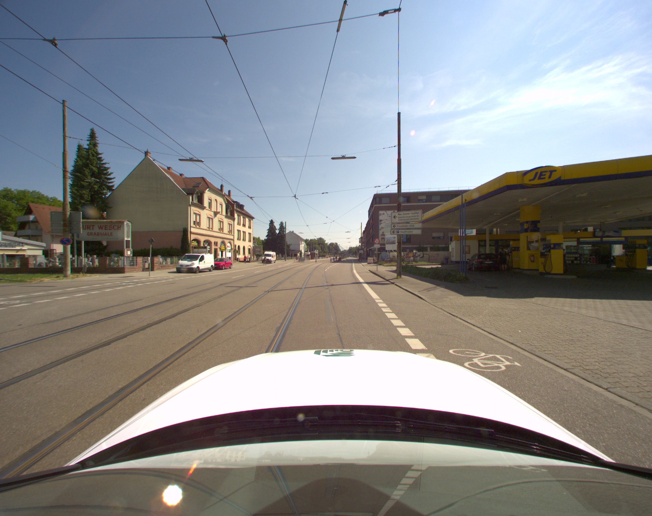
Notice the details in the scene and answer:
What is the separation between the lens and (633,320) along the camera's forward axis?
220 inches

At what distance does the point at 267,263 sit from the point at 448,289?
37.8 metres

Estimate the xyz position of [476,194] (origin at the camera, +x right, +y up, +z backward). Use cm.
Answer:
(896, 374, -1498)

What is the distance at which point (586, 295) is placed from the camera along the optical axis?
8617 mm

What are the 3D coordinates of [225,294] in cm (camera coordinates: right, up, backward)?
(-418, -150, -971)

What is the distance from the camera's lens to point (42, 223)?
46.0 metres

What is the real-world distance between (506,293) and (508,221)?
2067 centimetres

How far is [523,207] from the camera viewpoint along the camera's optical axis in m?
17.3

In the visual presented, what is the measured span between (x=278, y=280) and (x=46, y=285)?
12.0 m

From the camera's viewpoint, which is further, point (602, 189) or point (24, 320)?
point (602, 189)

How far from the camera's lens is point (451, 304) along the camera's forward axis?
7838mm

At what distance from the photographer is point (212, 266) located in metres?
27.4

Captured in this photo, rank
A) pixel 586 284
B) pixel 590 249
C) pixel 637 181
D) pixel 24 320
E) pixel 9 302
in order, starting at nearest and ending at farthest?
pixel 24 320 < pixel 9 302 < pixel 586 284 < pixel 637 181 < pixel 590 249

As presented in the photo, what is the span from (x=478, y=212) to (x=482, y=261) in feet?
13.2

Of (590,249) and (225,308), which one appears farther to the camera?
(590,249)

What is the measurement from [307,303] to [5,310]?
27.7 feet

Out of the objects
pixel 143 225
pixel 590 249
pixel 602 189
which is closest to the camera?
pixel 602 189

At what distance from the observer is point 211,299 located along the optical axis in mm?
8752

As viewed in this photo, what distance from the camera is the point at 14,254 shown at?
25.3 meters

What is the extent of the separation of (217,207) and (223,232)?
4.70m

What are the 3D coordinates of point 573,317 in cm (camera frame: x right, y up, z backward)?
(587, -144, -588)

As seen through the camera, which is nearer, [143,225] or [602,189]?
[602,189]

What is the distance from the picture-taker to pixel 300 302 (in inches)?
319
